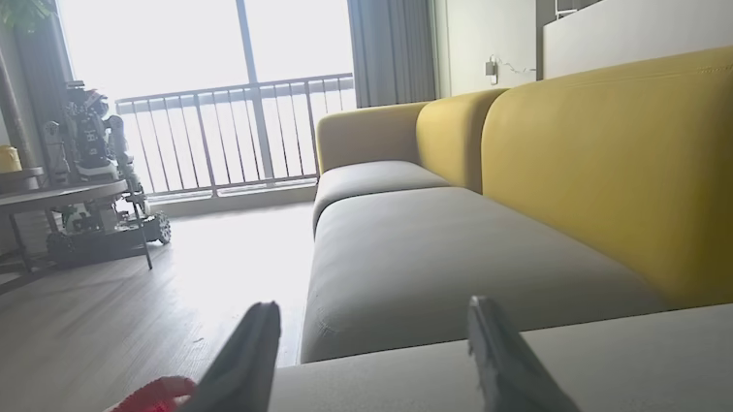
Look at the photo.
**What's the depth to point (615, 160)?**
0.91m.

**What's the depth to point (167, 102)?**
4.07m.

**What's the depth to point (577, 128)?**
1.06m.

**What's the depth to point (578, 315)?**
0.72m.

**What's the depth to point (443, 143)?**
2.26m.

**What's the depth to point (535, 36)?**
1.99m.

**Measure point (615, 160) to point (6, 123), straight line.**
3.58m.

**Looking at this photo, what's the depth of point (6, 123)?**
3.11m.

